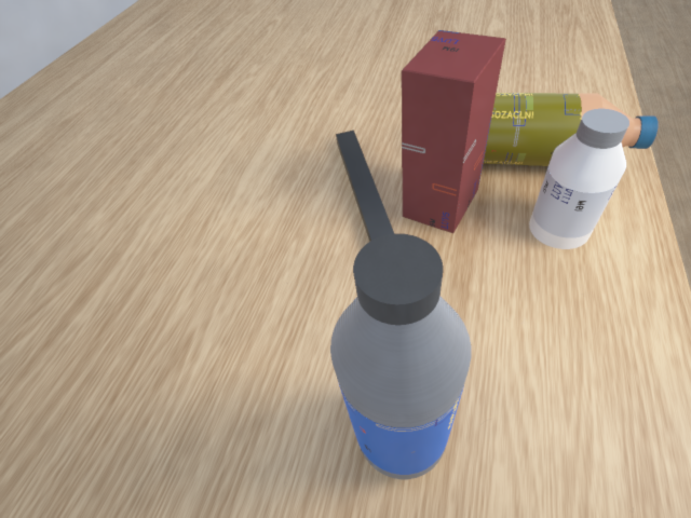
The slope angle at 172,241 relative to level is 0 deg.
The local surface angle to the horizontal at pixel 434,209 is 90 deg.
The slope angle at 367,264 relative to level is 0 deg.
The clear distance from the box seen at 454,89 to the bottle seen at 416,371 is 6.1 in.
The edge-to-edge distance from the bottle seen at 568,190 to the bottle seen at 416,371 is 7.0 in.
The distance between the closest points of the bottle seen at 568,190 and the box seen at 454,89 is 2.2 in.
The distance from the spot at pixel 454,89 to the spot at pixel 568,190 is 4.8 in.
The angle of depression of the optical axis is 51 deg.
